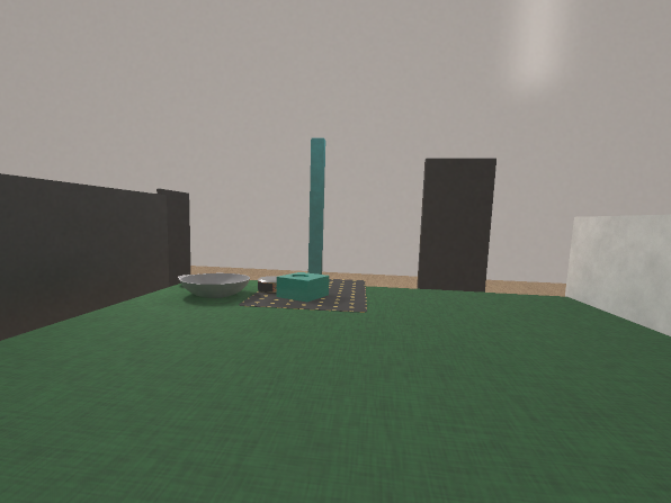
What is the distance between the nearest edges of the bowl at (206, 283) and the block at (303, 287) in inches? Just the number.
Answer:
2.9
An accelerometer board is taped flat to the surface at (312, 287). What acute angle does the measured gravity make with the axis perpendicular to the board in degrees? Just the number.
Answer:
90
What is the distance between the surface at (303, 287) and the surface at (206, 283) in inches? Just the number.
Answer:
11.6
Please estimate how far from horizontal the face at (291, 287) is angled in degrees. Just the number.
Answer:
90
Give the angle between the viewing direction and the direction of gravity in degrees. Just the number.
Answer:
85
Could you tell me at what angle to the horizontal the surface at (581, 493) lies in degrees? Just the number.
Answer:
0
